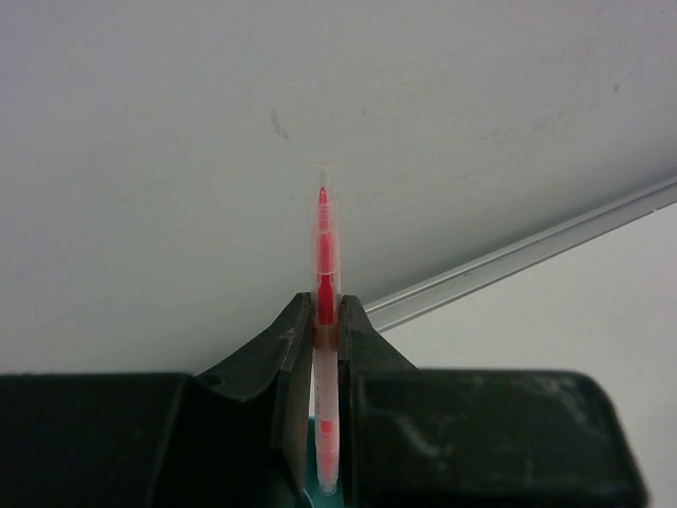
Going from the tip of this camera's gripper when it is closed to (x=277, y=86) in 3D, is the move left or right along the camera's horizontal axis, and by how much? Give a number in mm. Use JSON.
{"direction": "left", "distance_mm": 44}

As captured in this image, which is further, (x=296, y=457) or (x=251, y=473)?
(x=296, y=457)

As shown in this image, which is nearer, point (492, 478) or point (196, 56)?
point (492, 478)

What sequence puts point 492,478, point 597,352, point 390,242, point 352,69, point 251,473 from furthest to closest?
point 390,242 → point 597,352 → point 352,69 → point 251,473 → point 492,478

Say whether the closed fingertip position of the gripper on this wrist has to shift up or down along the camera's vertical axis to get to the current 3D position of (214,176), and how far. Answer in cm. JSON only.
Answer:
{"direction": "up", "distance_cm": 8.5}

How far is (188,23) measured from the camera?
0.278 m

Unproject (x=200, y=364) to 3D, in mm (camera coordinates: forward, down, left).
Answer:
(447, 114, 153)

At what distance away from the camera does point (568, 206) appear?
0.540 m

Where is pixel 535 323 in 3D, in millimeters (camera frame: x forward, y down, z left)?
(396, 62, -187)

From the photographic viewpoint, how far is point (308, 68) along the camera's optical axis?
32.5cm

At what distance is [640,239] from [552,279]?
0.406 feet

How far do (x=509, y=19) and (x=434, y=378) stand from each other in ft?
1.398

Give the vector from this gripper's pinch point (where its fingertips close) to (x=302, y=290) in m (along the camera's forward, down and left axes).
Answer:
(0.298, 0.017, 0.037)

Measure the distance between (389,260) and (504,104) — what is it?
0.201 m

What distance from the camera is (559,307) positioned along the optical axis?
406mm

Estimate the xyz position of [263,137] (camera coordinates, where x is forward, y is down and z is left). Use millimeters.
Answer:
(341, -101, 64)

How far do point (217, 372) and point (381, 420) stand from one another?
2.24 inches

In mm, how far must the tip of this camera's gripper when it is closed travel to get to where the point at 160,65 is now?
236

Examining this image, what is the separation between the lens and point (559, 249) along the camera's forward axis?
1.573ft

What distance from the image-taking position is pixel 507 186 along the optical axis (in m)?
0.480

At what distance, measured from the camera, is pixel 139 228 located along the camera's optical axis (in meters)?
0.342

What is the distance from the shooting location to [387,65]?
13.67 inches

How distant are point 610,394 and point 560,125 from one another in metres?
0.291

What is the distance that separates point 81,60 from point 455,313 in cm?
37.3

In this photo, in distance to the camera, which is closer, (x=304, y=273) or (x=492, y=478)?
(x=492, y=478)

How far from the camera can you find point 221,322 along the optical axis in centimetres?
42.9

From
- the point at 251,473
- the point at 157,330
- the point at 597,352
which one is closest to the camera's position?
the point at 251,473
